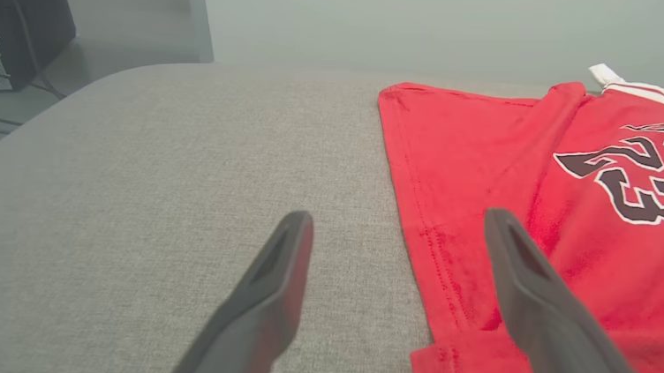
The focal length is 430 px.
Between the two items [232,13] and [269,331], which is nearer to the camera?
[269,331]

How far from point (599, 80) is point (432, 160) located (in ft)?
0.876

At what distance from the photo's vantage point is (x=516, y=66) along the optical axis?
70.9cm

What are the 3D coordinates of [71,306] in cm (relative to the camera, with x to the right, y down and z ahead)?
(-12.0, 5.6, 22.4)

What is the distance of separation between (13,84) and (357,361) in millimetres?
1367

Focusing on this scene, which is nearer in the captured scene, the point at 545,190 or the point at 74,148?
the point at 545,190

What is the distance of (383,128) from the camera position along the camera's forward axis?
0.339 m

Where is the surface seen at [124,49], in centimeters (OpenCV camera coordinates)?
(-73.1, -48.6, 164.0)

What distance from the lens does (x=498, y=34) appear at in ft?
2.230

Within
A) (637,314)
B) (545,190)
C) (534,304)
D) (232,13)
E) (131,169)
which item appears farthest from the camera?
(232,13)

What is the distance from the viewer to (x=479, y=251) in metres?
0.226

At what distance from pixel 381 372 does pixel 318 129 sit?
201 millimetres

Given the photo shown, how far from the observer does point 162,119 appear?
37.1 centimetres

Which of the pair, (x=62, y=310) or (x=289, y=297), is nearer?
(x=289, y=297)

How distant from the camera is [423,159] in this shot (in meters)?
0.300

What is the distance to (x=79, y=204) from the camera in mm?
285

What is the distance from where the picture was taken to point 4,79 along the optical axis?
1211 mm

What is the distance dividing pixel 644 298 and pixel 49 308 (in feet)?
0.932

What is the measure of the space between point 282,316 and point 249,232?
17.4 cm

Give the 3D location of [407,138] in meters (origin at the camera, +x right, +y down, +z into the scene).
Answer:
(0.056, -0.035, 0.323)

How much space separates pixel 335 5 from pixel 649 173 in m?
0.559

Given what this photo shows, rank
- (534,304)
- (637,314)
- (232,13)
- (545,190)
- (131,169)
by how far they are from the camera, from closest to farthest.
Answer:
(534,304)
(637,314)
(545,190)
(131,169)
(232,13)

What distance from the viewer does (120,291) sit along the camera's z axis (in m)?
0.229
